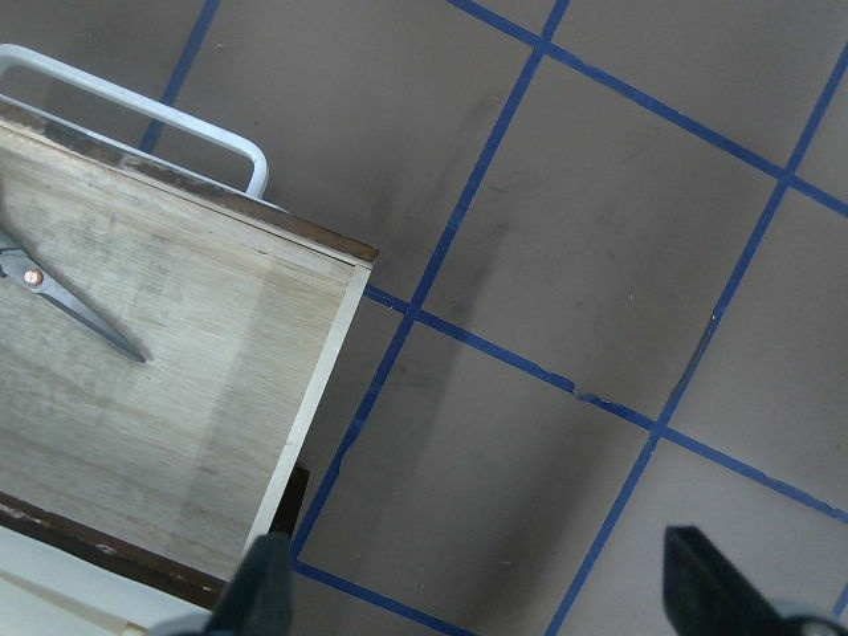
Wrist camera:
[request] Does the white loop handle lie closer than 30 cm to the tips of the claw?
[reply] nope
